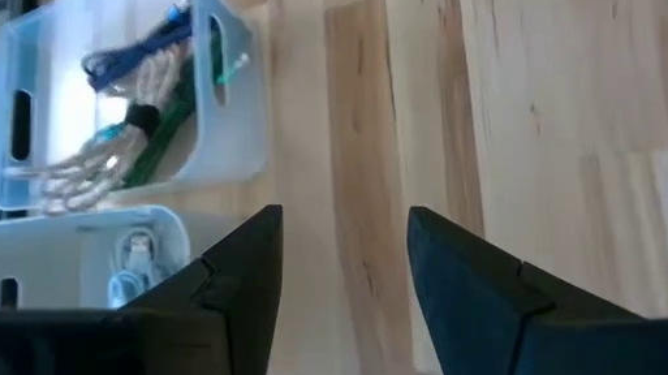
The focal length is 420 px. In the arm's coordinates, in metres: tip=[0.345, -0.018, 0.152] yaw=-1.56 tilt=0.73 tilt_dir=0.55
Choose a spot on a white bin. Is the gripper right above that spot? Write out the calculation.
White bin: at (83, 263)
Where the gripper would land: (437, 253)
Offset right in the image ≈ -0.288 m
Offset up in the image ≈ -0.003 m
Image right, in the arm's axes = (cos(yaw), sin(yaw)) = (cos(-1.56), sin(-1.56)) = (0.011, -1.000)
Image up, in the arm's axes = (-sin(yaw), cos(yaw)) = (1.000, 0.011)
Move = offset right × image right + offset up × image up = -0.288 × (0.011, -1.000) + (-0.003) × (1.000, 0.011) = (-0.006, 0.288) m
Goal = tip + move = (0.345, -0.018) + (-0.006, 0.288) = (0.339, 0.270) m
Distance to move = √((-0.006)² + 0.288²) = 0.288 m
Lined up (within 0.02 m)? 0.288 ≥ 0.02, so no
